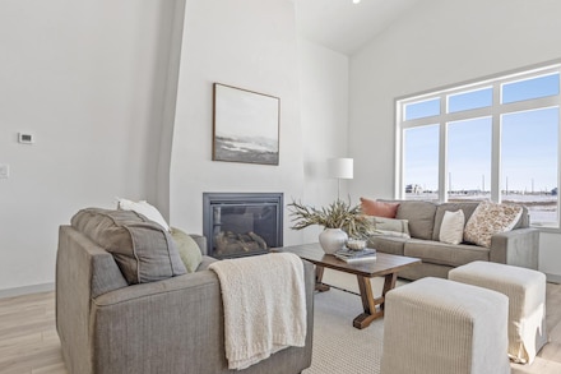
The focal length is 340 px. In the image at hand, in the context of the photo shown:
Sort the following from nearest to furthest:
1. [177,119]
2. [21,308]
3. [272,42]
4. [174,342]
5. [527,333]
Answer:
[174,342] < [527,333] < [21,308] < [177,119] < [272,42]

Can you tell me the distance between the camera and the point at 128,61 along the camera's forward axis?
3780mm

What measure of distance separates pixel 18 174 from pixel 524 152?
16.9 feet

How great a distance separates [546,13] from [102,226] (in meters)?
4.57

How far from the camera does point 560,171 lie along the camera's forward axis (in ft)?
10.9

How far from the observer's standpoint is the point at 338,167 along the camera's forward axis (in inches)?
196

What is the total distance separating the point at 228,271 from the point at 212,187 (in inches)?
99.3

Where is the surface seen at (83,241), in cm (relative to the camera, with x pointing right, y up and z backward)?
(-80, -23, -152)

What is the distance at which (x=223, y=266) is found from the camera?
1464 mm

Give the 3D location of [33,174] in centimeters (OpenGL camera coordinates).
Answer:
(-217, 11, -337)

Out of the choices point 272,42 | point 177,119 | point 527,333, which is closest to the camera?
point 527,333

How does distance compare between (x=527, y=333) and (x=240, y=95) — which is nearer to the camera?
(x=527, y=333)

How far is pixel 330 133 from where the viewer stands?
5539 mm

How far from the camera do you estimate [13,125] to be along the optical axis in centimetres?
327

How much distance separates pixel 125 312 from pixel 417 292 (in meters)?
1.26

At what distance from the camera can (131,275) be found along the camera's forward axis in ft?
4.30

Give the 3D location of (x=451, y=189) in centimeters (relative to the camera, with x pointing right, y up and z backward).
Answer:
(238, -4, -446)

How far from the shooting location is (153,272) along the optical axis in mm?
1334

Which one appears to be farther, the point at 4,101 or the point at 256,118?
the point at 256,118

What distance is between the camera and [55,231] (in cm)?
346

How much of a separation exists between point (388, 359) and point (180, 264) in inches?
44.3

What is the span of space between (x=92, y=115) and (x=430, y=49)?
4.19 meters
